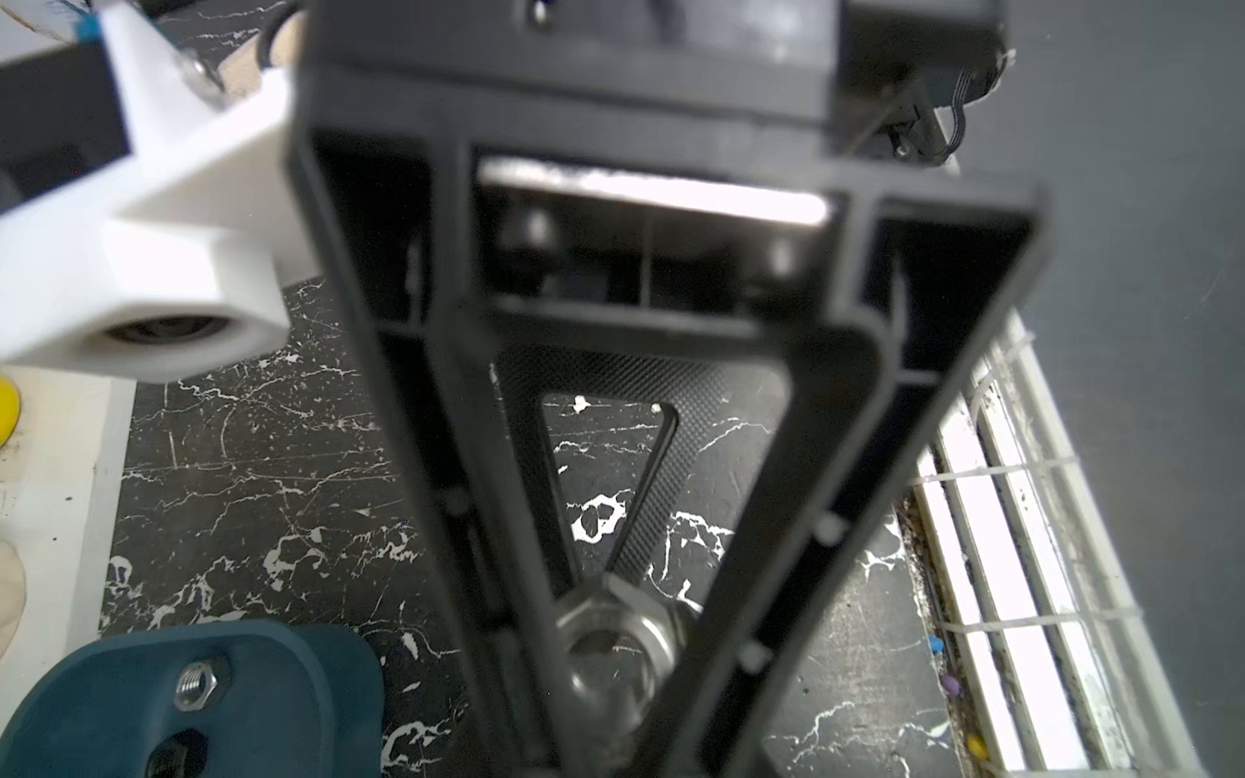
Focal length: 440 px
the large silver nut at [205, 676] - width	3 cm
